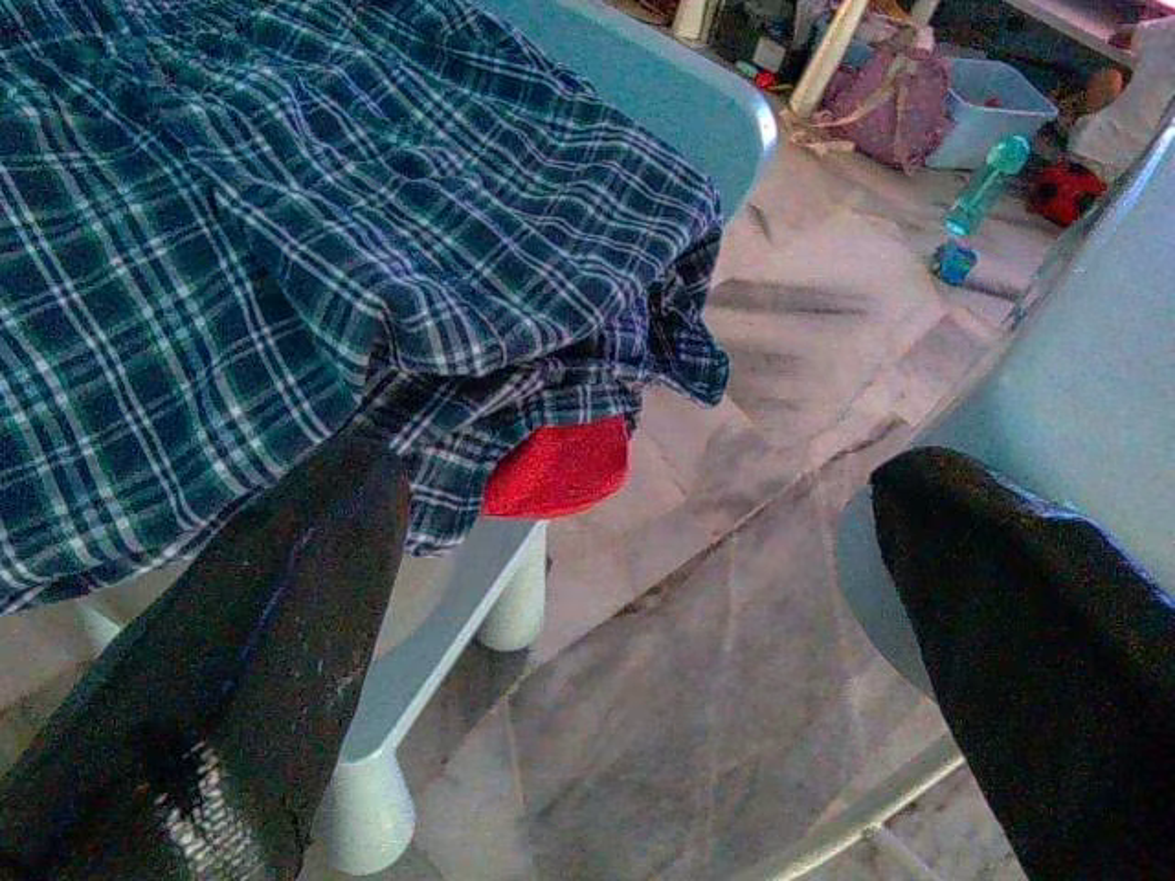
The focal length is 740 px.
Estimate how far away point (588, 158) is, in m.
0.28
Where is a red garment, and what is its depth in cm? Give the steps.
Pixel: (564, 468)
Edge pixels: (488, 482), (626, 461)
Apparent size = sqrt((626 - 488)^2 + (482 - 461)^2) = 140 px
Physical size: about 4.6 cm
Distance = focal length * physical size / apparent size = 740 * 4.6 / 140 = 24.3 cm
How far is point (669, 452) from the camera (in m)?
1.03
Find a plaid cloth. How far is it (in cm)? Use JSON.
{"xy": [290, 215], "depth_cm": 18.9}
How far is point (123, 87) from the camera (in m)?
0.20
